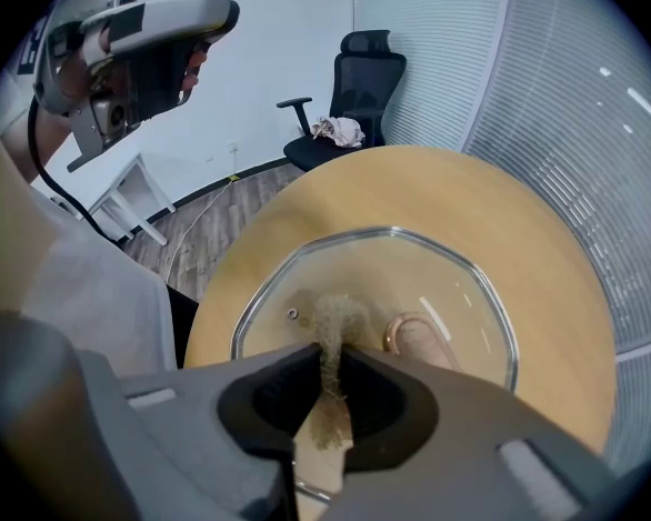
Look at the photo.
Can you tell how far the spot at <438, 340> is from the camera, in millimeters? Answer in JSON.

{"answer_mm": 138}

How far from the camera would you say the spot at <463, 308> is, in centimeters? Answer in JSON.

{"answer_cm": 15.3}

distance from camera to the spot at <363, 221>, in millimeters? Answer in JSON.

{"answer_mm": 226}

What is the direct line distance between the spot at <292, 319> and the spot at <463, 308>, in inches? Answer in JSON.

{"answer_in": 7.5}

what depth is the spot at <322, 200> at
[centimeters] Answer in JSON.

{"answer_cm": 25.2}

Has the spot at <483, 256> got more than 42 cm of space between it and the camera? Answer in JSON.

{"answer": false}

